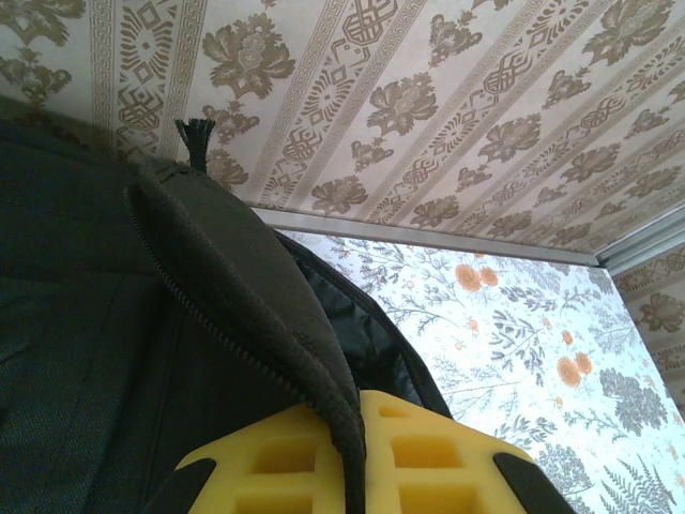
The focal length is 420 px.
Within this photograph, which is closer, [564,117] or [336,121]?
[336,121]

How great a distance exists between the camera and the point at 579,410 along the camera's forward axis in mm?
516

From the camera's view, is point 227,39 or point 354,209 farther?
point 354,209

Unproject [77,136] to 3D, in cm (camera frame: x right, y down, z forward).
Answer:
(-22.7, -10.2, 34.9)

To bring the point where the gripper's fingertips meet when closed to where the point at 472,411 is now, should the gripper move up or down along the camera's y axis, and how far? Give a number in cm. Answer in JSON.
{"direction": "down", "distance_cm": 13.0}

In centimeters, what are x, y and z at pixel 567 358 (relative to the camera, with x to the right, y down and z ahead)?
(29.7, 13.4, 55.4)

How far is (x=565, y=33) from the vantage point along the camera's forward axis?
338 mm

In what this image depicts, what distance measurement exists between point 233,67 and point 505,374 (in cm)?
43.1

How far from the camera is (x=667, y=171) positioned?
1.815 feet

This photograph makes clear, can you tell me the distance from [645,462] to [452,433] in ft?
2.045

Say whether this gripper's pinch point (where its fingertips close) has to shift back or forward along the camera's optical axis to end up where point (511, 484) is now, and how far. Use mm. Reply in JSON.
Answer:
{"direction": "back", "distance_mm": 37}

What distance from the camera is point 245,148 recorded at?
393mm

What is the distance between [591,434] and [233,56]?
566 millimetres

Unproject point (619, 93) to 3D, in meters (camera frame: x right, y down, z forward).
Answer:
(0.271, -0.163, 0.409)

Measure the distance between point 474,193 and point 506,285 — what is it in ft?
0.467

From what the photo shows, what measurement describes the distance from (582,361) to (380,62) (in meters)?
0.481

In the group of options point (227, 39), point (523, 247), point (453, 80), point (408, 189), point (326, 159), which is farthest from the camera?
point (523, 247)

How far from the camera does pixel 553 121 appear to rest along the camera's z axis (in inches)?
16.93

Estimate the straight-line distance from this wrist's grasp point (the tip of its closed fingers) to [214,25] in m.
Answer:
0.291

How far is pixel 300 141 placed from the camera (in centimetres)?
39.8

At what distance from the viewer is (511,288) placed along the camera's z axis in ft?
1.883

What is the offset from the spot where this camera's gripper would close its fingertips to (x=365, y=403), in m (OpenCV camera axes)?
(0.002, -0.006, -0.012)

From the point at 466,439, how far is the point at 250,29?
0.309m

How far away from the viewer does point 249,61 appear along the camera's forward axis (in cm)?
31.5

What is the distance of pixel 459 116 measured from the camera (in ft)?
1.318

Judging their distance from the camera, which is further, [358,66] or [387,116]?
[387,116]

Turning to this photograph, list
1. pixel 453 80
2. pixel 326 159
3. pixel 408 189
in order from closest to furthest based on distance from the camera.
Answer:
1. pixel 453 80
2. pixel 326 159
3. pixel 408 189
